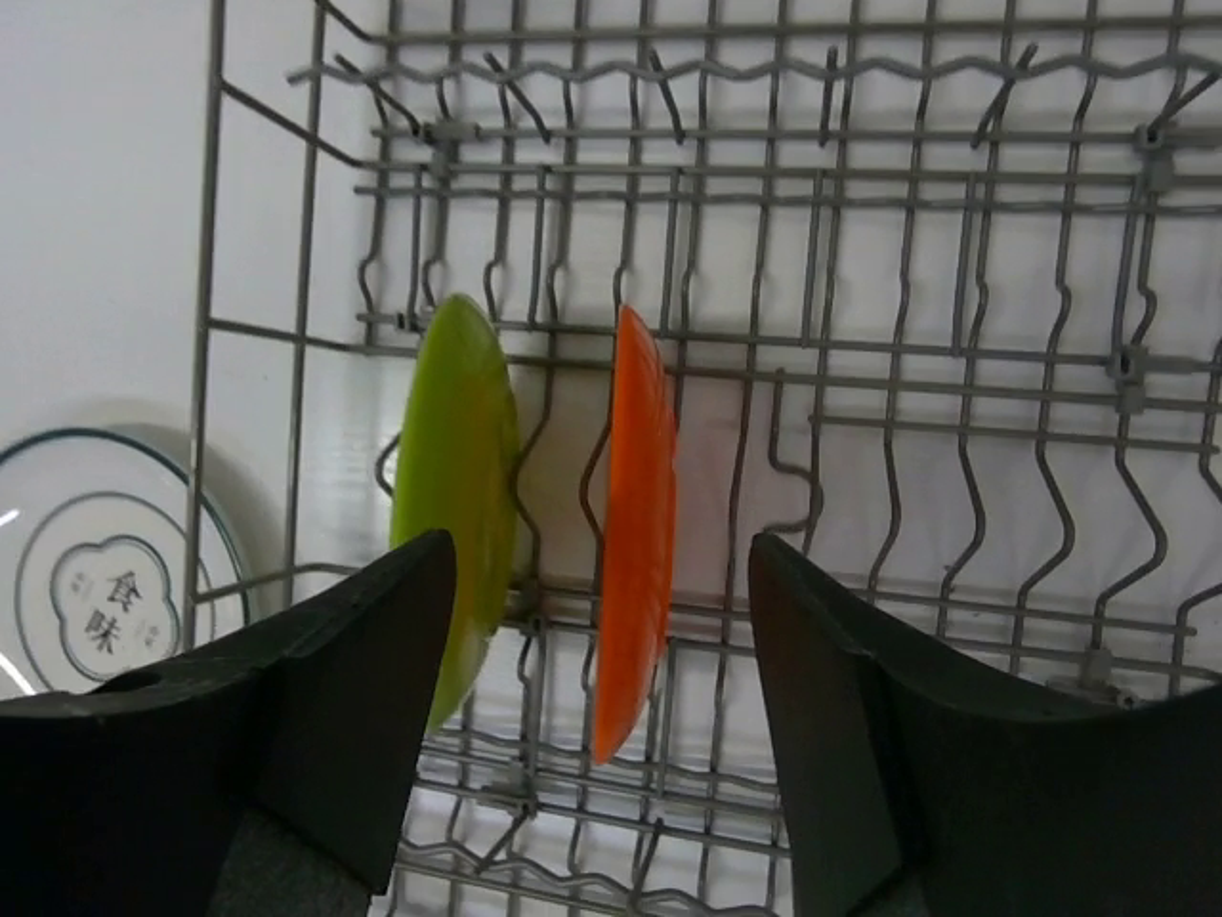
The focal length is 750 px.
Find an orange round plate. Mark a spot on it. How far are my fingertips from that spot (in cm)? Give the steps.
Where the fingertips would meet: at (598, 549), depth ≈ 14.9 cm
Orange round plate: at (634, 526), depth ≈ 19.3 cm
Forward = object depth - fingertip depth = 19.3 - 14.9 = 4.4 cm
Right of the fingertips ≈ 0.8 cm
Down from the fingertips ≈ 0.0 cm
Distance = √(forward² + right² + down²) = √(4.4² + 0.8² + 0.0²) = 4.5 cm
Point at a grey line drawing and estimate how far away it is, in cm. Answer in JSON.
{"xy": [96, 575], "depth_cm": 37.0}
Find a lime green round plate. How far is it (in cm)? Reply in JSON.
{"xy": [461, 488], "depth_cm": 21.5}
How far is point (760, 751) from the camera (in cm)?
31.9
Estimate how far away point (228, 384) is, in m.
0.362
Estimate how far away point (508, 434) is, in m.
0.264
